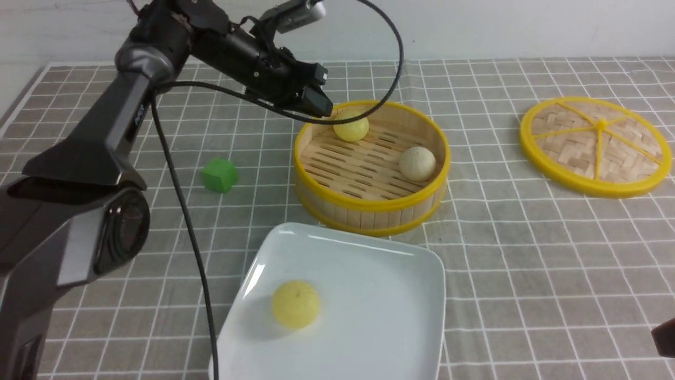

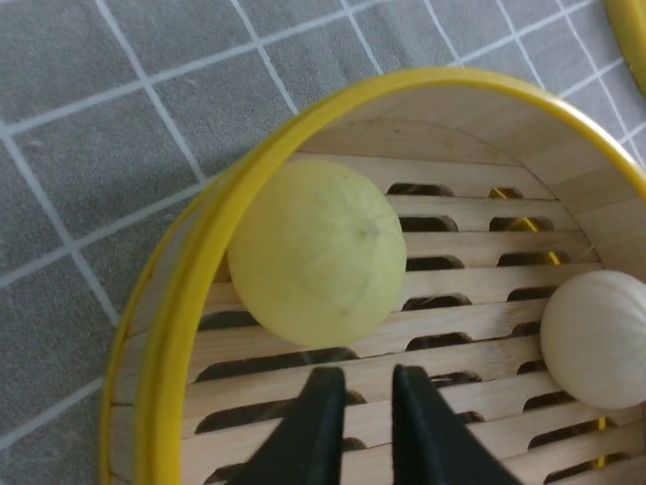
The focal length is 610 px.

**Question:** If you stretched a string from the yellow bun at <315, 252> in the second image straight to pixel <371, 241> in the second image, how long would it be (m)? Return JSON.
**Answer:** {"value_m": 0.016}

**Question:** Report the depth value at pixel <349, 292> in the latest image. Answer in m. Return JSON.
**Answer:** {"value_m": 0.155}

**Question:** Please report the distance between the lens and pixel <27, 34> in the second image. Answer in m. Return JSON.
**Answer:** {"value_m": 0.188}

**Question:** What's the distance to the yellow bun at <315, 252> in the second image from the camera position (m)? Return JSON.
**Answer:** {"value_m": 0.151}

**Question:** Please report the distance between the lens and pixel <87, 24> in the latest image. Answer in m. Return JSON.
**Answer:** {"value_m": 0.198}

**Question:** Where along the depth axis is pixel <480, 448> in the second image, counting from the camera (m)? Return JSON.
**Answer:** {"value_m": 0.085}

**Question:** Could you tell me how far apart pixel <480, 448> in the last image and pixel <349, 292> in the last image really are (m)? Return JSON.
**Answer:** {"value_m": 0.073}

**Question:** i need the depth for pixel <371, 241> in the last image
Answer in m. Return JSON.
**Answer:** {"value_m": 0.158}

